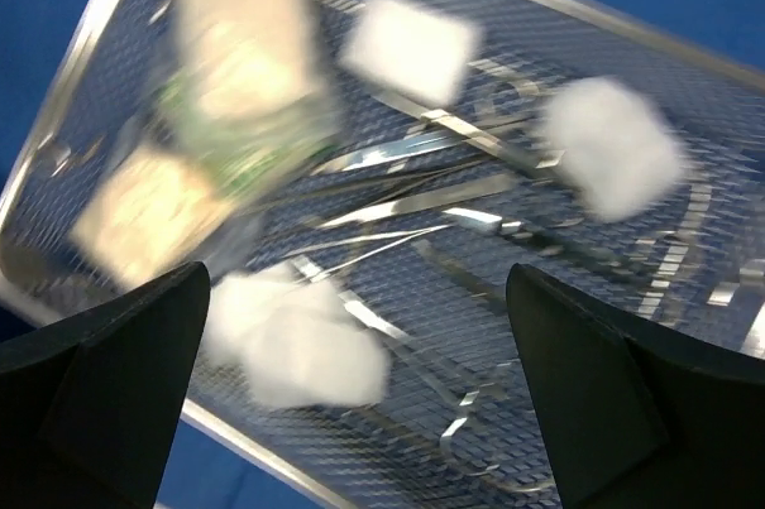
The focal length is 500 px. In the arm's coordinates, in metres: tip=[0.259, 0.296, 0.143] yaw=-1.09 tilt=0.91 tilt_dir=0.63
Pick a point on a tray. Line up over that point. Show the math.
Tray: at (369, 457)
Spot straight below the gripper: (392, 249)
Offset right in the image ≈ -0.013 m
Offset up in the image ≈ -0.117 m
Image right, in the arm's axes = (cos(yaw), sin(yaw)) = (cos(-1.09), sin(-1.09)) = (0.462, -0.887)
Image up, in the arm's axes = (-sin(yaw), cos(yaw)) = (0.887, 0.462)
Move = offset right · image right + offset up · image up = -0.013 · (0.462, -0.887) + (-0.117) · (0.887, 0.462) = (-0.110, -0.043) m
Target = tip + move = (0.259, 0.296) + (-0.110, -0.043) = (0.149, 0.253) m
Length of the move = √((-0.110)² + (-0.043)²) = 0.118 m
Lined up before moving (within 0.02 m)? 0.118 ≥ 0.02, so no
